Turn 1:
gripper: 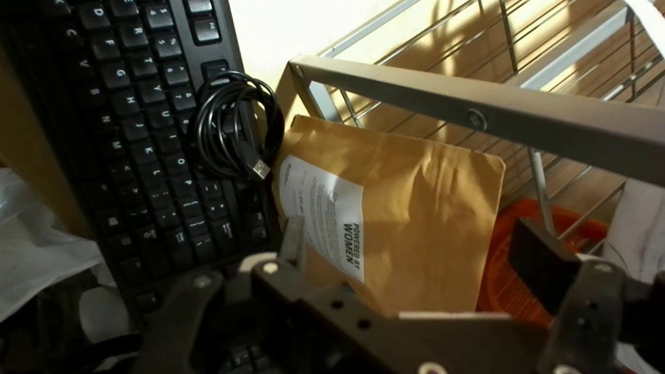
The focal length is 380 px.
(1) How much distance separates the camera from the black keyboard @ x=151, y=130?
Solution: 288 mm
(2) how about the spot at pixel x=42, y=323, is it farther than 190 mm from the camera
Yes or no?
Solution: yes
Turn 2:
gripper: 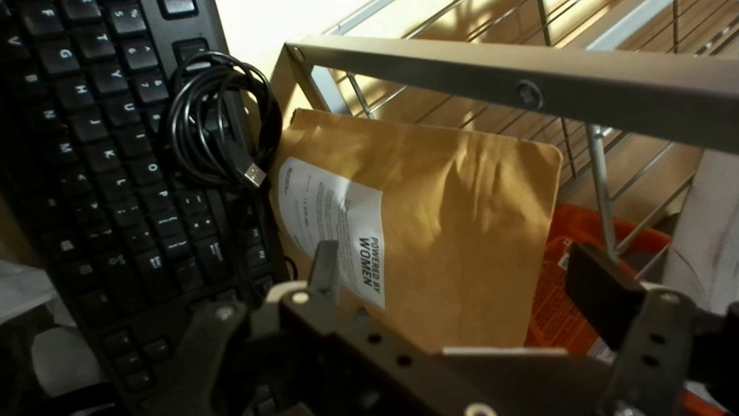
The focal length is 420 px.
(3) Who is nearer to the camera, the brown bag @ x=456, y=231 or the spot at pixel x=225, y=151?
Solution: the brown bag @ x=456, y=231
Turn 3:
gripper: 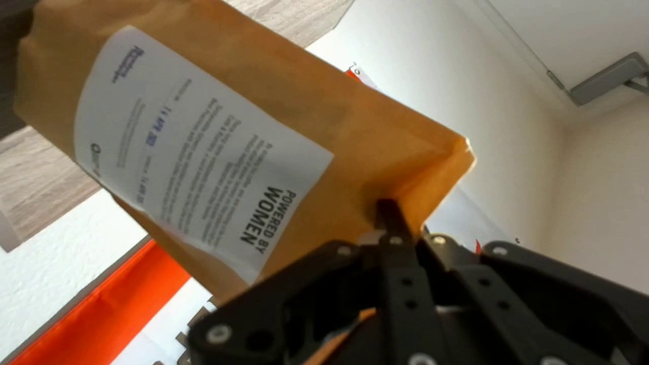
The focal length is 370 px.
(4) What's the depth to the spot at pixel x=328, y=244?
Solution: 123 mm
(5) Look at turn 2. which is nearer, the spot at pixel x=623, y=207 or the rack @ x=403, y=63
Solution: the rack @ x=403, y=63
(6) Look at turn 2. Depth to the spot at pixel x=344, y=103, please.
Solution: 334 mm
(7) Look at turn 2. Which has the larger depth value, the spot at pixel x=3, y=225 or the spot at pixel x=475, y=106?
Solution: the spot at pixel x=475, y=106
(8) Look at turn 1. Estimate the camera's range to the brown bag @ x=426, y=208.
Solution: 206 mm
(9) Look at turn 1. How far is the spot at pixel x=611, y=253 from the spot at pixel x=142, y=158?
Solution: 319 mm
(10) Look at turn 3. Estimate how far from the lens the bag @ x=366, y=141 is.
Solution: 157 mm
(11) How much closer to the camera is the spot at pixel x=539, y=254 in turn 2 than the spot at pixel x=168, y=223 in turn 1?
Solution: 154 mm
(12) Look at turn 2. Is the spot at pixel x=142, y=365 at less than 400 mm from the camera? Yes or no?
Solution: yes
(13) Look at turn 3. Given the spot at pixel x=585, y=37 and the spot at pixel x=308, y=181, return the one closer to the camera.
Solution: the spot at pixel x=308, y=181
